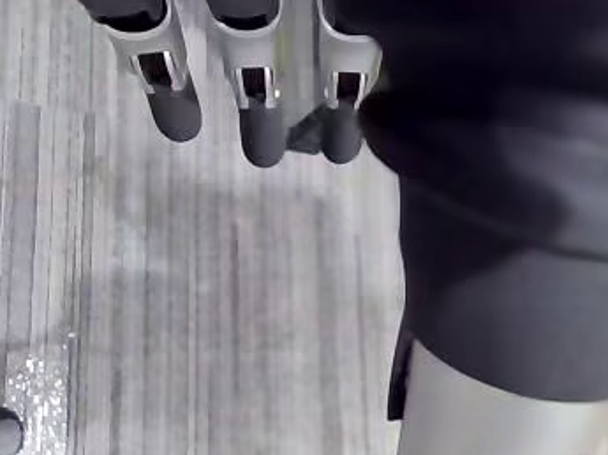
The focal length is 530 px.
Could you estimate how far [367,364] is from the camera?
68.8 cm

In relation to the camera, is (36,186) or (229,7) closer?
(229,7)

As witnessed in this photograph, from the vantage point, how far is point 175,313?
23.75 inches

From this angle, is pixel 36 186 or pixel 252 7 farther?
pixel 36 186

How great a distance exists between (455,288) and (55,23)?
66.2 cm

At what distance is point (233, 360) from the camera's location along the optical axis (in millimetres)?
620

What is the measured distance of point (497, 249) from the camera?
0.193ft

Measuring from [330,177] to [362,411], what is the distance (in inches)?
12.08

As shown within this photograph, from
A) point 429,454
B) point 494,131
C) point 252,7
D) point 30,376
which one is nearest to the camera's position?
point 494,131

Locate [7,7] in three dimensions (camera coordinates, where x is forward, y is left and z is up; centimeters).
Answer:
(60.3, 31.2, 23.3)

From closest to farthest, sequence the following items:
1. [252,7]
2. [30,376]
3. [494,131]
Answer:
[494,131] → [252,7] → [30,376]

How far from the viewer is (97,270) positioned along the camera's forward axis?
58.4cm

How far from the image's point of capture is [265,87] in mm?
165

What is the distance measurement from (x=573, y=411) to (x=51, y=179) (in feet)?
1.954

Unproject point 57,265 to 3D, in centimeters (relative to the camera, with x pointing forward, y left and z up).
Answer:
(57.4, 25.0, -3.9)

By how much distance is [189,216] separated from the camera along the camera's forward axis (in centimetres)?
62.3

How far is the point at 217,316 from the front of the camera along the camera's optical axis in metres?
0.619

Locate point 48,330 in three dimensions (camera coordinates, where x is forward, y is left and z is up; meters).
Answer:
(0.562, 0.253, -0.103)

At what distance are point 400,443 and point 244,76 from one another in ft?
0.360

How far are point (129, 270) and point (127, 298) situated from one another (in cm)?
3.0

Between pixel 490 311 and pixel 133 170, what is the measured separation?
59.0cm

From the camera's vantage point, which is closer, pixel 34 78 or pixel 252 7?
pixel 252 7

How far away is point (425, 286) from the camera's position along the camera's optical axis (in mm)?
68
